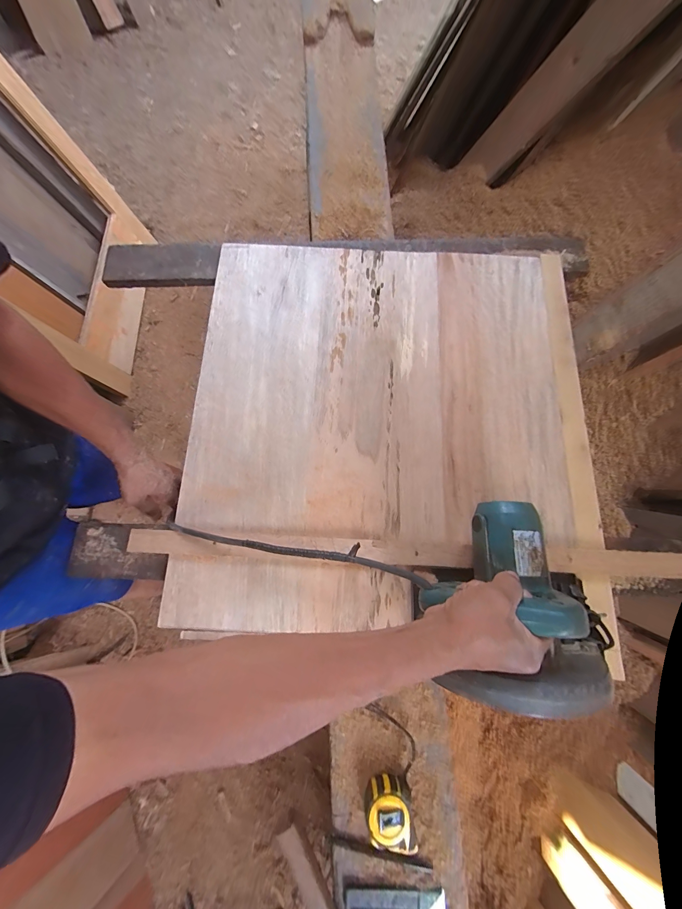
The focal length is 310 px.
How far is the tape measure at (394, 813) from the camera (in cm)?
42.5
